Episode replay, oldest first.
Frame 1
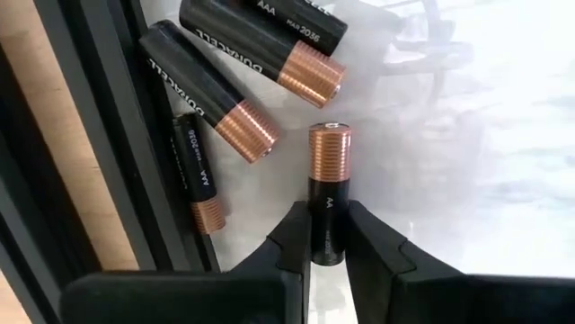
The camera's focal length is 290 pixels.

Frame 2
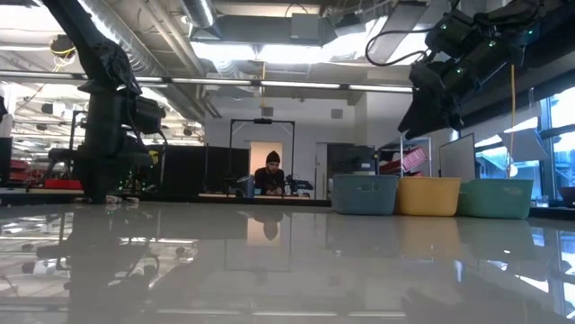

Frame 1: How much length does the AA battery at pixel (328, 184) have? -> 4.7 centimeters.
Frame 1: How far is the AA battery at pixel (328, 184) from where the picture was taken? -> 9.0 centimeters.
